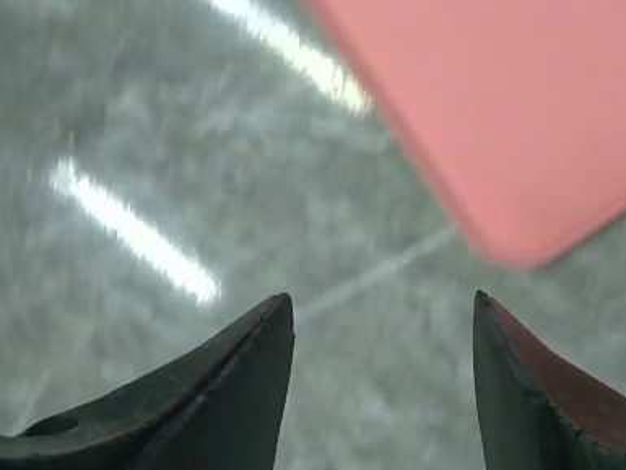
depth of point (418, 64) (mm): 323
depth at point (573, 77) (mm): 309
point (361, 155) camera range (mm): 334
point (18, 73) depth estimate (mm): 364
